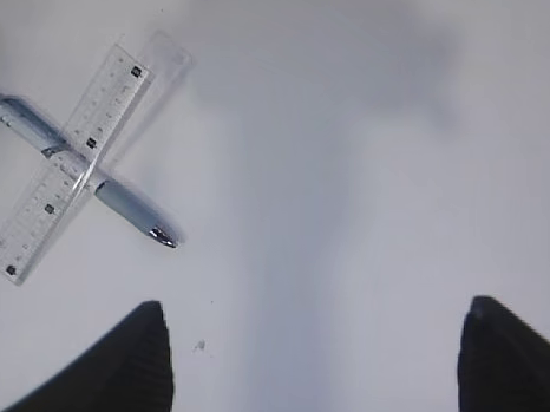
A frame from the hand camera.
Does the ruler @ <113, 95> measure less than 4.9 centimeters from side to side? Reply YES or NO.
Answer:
YES
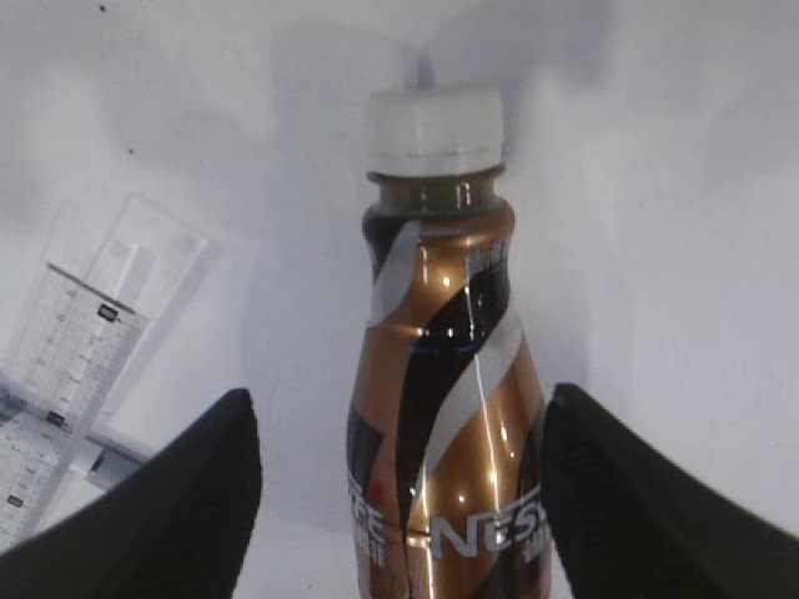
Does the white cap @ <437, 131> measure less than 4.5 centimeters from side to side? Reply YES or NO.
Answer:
YES
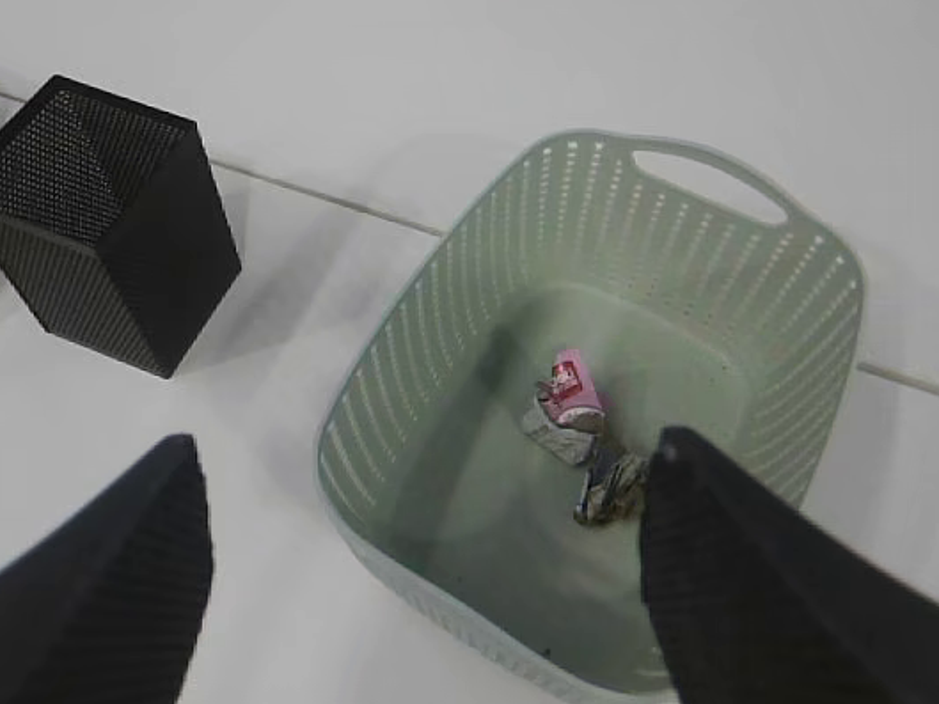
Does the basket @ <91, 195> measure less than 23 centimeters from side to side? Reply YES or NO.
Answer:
YES
